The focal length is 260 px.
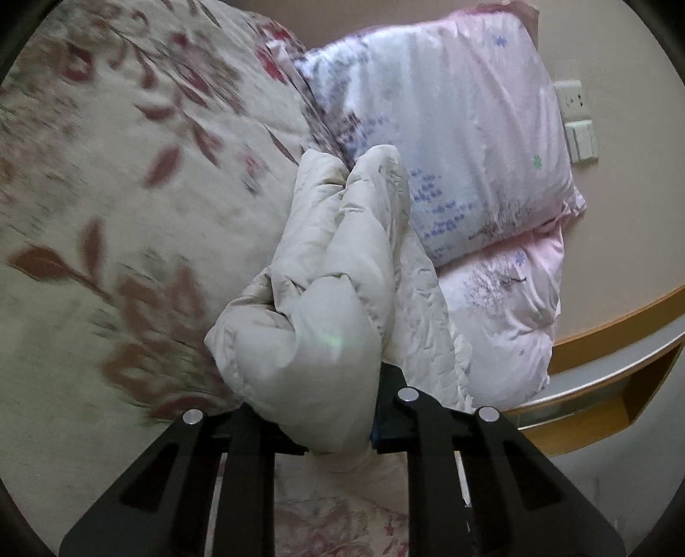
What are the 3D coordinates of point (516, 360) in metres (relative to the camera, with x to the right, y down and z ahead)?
(0.380, 0.178, 0.463)

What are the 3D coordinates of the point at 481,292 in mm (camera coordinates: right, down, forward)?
(243, 25, 413)

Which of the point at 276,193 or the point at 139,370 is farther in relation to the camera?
the point at 276,193

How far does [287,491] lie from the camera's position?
0.398 ft

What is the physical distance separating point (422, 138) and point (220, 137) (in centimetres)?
25.7

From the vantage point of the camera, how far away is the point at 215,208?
0.452 ft

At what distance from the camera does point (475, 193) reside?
0.329 meters

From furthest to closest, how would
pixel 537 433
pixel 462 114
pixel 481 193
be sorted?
pixel 537 433 > pixel 481 193 > pixel 462 114

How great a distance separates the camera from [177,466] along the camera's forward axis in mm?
45

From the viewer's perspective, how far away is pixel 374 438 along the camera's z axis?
0.220 feet

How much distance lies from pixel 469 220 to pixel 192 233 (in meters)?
0.358

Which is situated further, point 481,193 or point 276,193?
point 481,193

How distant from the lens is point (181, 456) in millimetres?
49

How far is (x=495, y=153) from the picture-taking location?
0.297m

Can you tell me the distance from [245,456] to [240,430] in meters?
0.011

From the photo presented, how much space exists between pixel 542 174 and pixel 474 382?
0.426 metres

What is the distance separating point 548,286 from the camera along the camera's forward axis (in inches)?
15.51

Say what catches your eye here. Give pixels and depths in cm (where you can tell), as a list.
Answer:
- cream padded jacket (326,300)
- flowered bedspread (129,206): 8.8 cm
